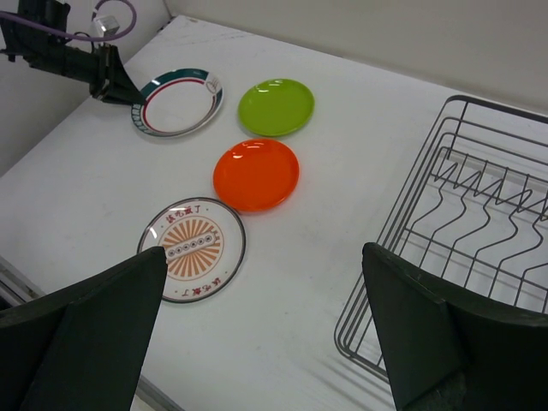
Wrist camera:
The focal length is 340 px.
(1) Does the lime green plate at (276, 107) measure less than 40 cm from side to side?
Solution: yes
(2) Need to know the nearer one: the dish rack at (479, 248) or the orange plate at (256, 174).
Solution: the dish rack
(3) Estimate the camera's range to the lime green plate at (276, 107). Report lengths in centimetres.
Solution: roughly 66.7 cm
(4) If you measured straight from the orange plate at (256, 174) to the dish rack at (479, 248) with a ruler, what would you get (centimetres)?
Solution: roughly 36.5 cm
